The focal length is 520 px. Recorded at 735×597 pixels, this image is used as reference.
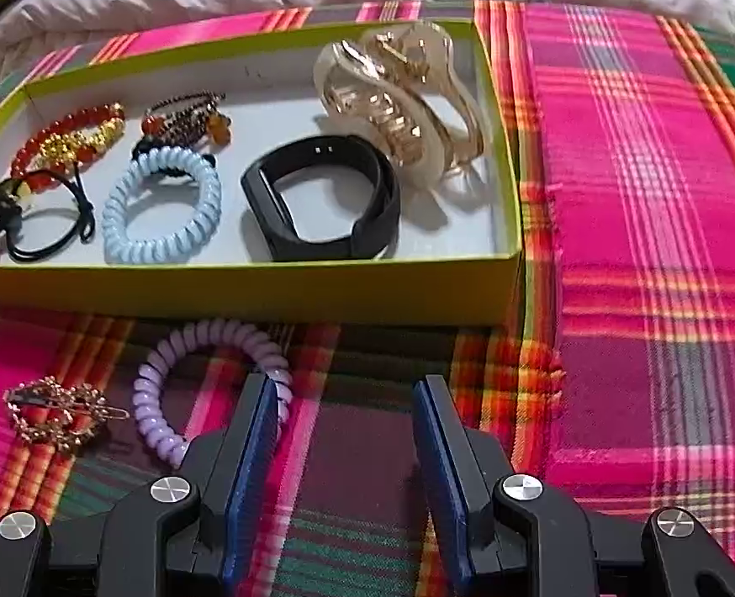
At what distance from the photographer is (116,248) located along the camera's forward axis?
0.607 feet

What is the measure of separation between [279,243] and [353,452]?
6.9 cm

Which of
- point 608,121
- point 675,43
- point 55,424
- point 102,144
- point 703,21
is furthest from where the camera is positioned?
point 703,21

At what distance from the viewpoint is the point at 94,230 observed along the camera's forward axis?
0.667 ft

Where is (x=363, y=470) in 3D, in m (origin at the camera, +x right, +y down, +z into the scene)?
(-0.001, 0.047, 0.137)

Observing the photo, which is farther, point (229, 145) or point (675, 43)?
point (675, 43)

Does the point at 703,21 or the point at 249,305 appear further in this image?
the point at 703,21

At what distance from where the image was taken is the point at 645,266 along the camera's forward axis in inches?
6.52

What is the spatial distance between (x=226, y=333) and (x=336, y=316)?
3.6 centimetres

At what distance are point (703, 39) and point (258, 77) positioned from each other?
28.9 cm

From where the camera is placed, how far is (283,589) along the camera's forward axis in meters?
0.12

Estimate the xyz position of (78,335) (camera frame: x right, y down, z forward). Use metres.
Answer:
(-0.109, 0.016, 0.175)

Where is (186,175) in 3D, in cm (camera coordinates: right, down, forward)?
(-7.8, -5.3, 21.0)

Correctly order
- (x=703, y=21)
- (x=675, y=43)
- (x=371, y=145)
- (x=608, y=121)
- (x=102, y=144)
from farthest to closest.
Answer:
(x=703, y=21) → (x=675, y=43) → (x=102, y=144) → (x=608, y=121) → (x=371, y=145)

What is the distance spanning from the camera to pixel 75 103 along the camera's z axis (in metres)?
0.26

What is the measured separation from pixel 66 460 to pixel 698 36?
413 millimetres

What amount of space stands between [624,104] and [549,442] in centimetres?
17.7

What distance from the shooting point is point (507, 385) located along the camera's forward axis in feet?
0.48

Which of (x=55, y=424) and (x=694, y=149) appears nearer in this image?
(x=55, y=424)

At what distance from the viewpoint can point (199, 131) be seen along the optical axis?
0.23 meters

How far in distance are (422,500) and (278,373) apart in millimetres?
55

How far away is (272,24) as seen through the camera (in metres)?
0.31

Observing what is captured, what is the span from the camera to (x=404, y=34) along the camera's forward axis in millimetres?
188
